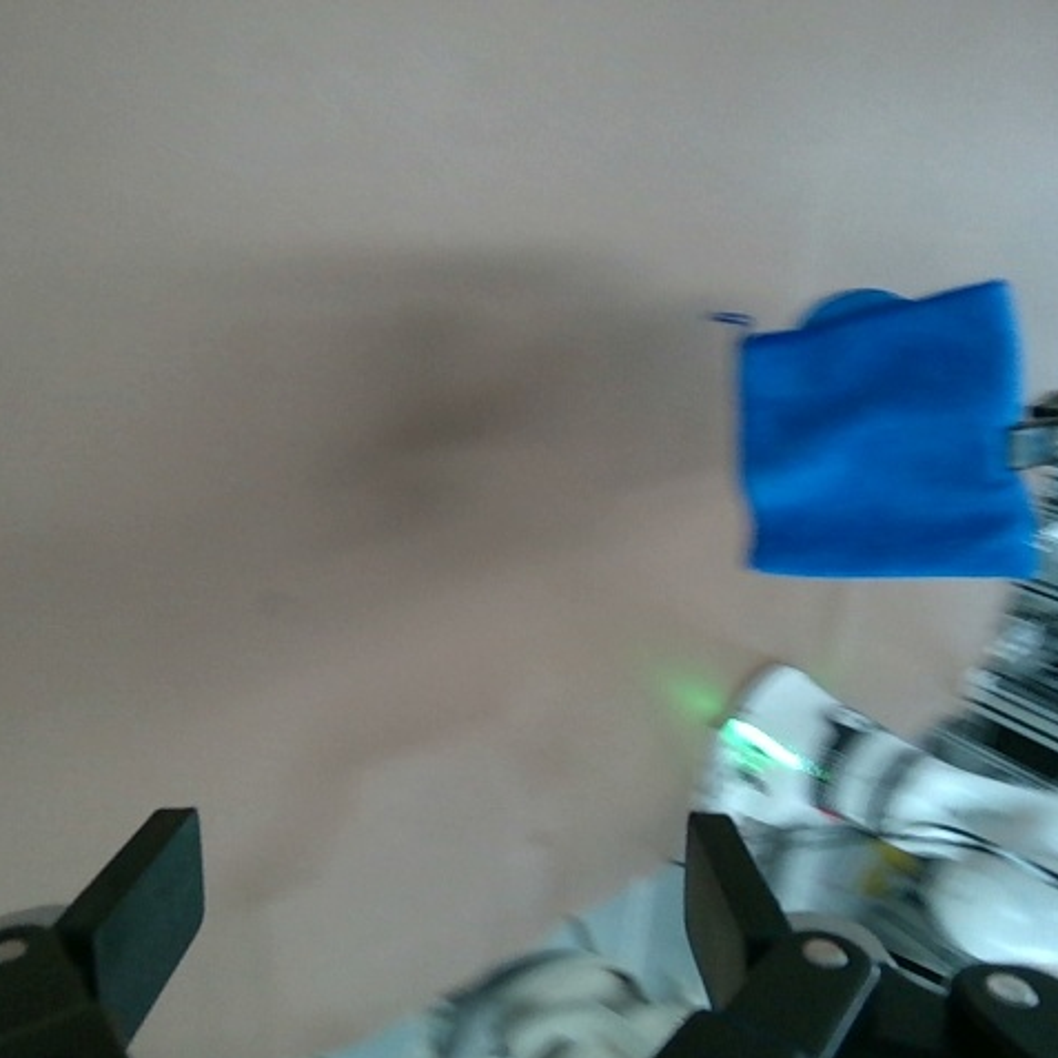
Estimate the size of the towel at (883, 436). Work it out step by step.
Actual span ≈ 15.4 cm
Edges: (874, 292), (893, 577)
Span in the image = sqrt((893 - 874)^2 + (577 - 292)^2) = 286 px
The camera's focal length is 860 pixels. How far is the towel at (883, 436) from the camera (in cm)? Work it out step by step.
Distance = focal length * actual span / span in the image = 860 * 15.4 / 286 = 46.3 cm
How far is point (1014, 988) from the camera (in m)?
0.098
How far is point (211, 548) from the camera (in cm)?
60.2
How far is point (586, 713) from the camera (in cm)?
91.2
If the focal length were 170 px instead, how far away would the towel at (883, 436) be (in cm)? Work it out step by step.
Distance = focal length * actual span / span in the image = 170 * 15.4 / 286 = 9.2 cm
